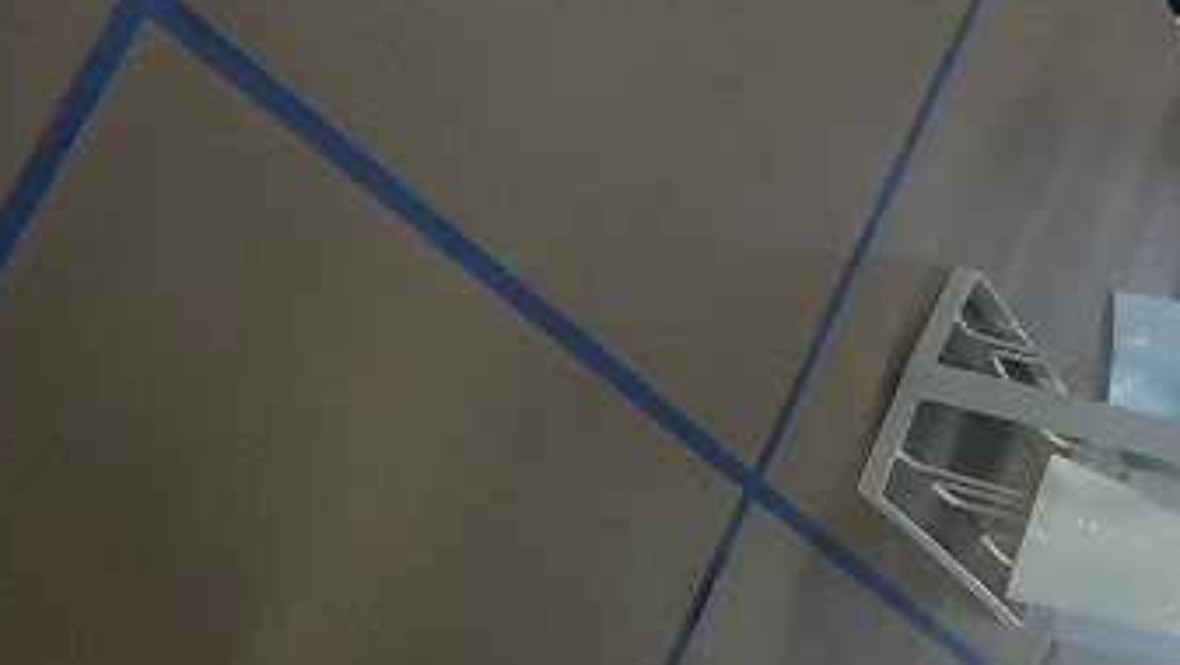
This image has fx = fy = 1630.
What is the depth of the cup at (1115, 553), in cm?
76.5
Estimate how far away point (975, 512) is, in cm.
93.5
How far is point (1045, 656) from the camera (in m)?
1.06
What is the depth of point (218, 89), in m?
0.49
